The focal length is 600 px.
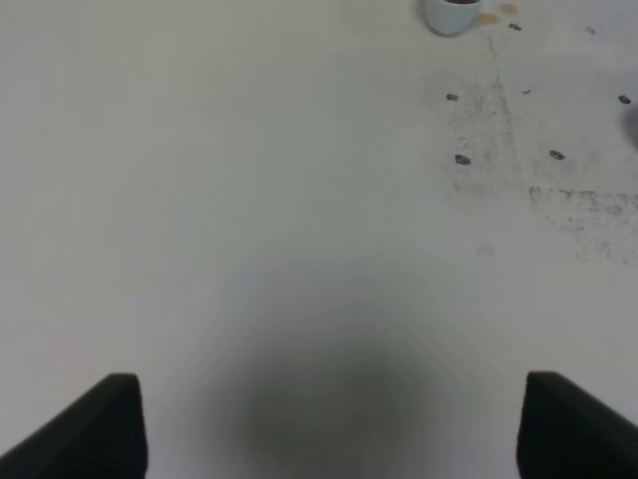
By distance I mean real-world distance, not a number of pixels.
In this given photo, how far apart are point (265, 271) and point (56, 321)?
119 millimetres

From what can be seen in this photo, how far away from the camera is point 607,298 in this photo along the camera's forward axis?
37.1 centimetres

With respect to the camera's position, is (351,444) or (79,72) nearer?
(351,444)

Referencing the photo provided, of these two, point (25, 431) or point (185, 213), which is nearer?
point (25, 431)

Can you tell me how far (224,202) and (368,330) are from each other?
12.6 cm

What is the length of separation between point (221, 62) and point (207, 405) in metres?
0.269

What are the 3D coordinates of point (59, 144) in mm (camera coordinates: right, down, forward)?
(-178, -66, 410)

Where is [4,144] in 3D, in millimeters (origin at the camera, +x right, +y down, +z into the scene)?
(-213, -66, 407)

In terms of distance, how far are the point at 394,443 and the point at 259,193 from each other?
7.03 inches

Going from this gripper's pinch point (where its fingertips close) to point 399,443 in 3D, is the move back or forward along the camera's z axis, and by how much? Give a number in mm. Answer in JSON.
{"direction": "forward", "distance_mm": 191}

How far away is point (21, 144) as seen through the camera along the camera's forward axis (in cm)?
40.8

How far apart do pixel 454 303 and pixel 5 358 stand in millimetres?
251

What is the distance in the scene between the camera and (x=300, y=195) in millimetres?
400

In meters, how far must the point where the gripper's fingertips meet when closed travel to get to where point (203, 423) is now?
0.212

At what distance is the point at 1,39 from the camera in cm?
46.4

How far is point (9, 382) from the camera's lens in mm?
318

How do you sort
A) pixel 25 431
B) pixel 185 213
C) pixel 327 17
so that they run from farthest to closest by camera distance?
pixel 327 17
pixel 185 213
pixel 25 431

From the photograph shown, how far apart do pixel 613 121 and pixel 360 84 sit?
0.628 ft

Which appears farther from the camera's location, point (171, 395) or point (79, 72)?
point (79, 72)

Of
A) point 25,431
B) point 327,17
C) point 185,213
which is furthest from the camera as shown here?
point 327,17

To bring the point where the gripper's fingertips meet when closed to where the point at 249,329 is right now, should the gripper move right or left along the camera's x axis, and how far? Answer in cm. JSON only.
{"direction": "left", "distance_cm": 4.6}

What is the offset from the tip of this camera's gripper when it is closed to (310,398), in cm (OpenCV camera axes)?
(-1.1, 5.3, 20.1)

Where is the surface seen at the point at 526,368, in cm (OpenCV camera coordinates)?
(11.3, 7.0, 34.1)

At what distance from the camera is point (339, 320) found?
13.79 inches

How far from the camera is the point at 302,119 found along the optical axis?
44.0 centimetres

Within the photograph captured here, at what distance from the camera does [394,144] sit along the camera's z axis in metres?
0.432

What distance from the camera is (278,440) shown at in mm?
312
